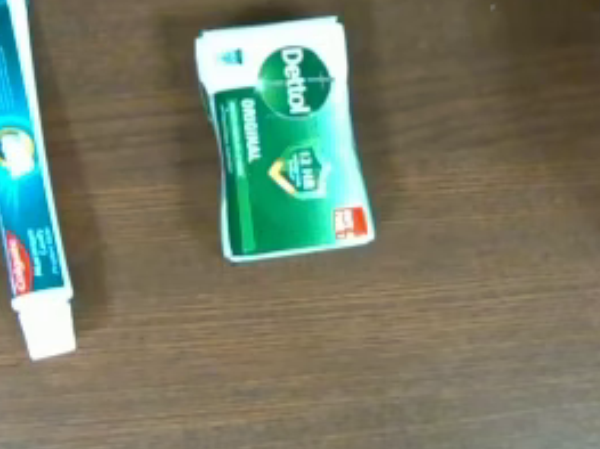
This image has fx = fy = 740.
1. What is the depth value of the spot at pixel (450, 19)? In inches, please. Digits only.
12.2
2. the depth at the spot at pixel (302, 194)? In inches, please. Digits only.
10.5
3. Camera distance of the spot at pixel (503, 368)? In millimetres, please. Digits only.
296
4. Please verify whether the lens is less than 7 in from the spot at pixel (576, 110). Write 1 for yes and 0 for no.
0
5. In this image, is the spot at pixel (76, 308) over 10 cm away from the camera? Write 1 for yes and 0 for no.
1
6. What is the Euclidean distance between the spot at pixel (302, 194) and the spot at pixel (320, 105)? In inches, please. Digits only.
1.3
